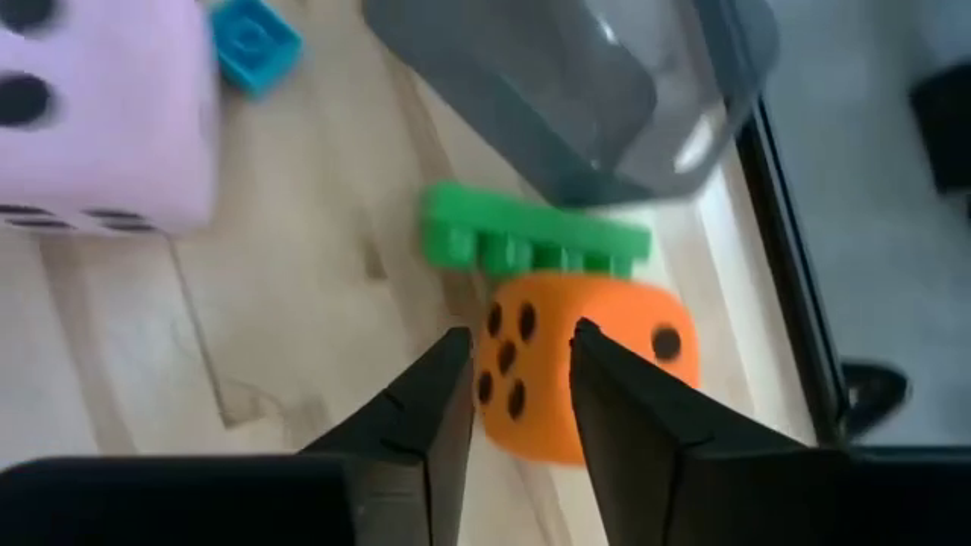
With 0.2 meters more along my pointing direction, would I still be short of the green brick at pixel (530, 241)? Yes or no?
No.

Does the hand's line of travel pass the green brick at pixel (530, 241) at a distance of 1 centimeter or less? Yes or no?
No.

